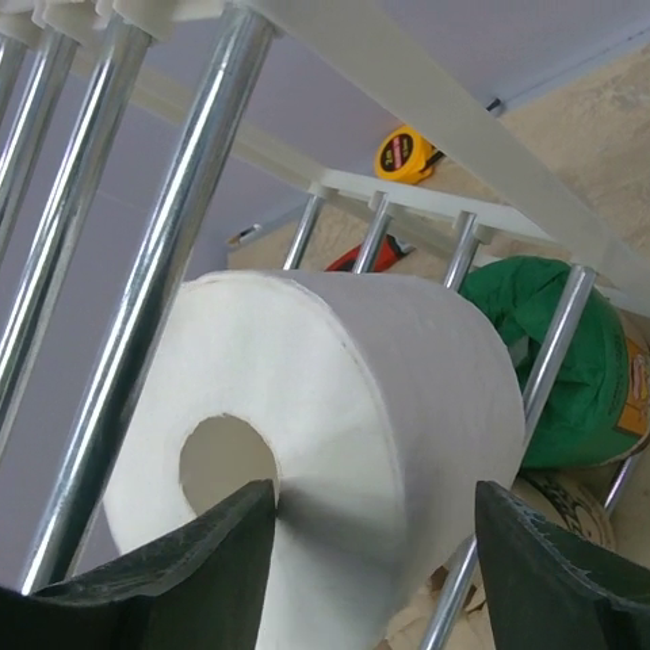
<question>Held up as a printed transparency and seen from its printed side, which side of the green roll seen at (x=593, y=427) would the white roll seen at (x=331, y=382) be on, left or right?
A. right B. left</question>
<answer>B</answer>
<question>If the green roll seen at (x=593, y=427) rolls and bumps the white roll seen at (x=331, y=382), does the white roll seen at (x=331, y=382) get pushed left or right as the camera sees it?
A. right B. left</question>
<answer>B</answer>
